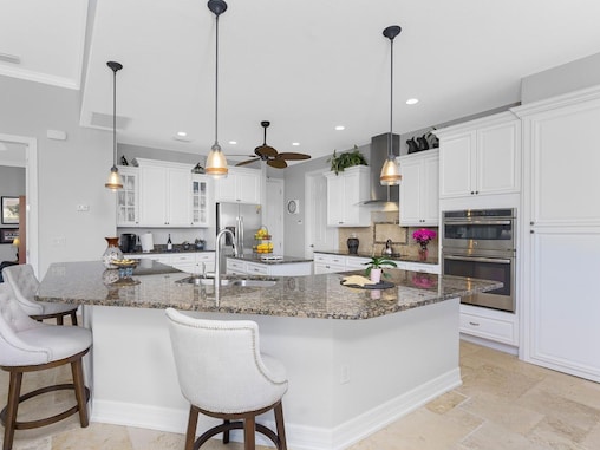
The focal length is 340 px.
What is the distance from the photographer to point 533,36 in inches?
102

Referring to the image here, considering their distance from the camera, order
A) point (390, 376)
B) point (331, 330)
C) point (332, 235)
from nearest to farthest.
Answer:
point (331, 330) → point (390, 376) → point (332, 235)

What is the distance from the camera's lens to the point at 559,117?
3.05 meters

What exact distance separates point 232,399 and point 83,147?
4150mm

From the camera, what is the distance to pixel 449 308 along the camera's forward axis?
2651 millimetres

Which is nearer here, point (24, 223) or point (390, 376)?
point (390, 376)

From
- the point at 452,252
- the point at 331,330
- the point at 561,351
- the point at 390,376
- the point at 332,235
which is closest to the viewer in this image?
the point at 331,330

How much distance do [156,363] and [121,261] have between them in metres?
1.06

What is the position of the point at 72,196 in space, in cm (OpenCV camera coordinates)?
(-288, -36, 412)

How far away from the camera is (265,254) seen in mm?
5119

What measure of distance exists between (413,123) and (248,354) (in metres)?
4.04

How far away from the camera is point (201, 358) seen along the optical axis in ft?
4.40

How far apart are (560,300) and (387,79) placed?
7.85 feet

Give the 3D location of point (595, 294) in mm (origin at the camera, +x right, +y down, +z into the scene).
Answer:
(2297, 549, 2863)

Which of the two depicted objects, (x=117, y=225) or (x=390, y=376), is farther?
(x=117, y=225)

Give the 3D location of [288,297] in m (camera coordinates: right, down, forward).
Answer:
(-0.07, 0.39, 1.84)

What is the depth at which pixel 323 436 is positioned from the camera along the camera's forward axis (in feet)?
6.13

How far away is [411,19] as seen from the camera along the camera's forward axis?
230cm

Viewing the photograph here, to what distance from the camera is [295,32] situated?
238cm

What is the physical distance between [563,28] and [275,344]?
2.88 m

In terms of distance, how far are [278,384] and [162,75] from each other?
2739 millimetres

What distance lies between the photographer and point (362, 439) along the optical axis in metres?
1.99

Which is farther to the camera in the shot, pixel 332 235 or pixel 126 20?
pixel 332 235
